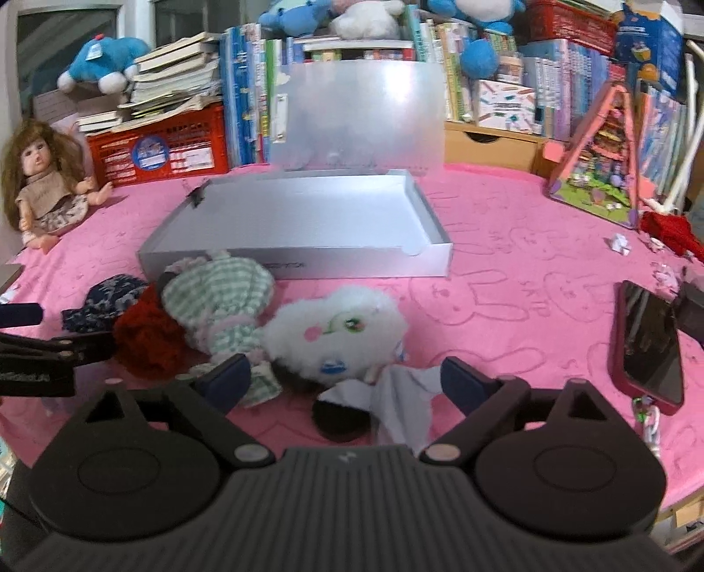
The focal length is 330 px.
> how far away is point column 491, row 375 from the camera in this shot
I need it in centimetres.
20.3 cm or so.
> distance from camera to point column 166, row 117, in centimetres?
Looks like 45.0 cm.
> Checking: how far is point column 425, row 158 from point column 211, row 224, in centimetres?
37.2 cm or so.
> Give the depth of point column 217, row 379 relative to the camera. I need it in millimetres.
It's about 98 mm away.
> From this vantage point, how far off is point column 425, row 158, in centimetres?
Its depth is about 53.6 cm.
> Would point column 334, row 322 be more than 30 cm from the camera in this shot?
No
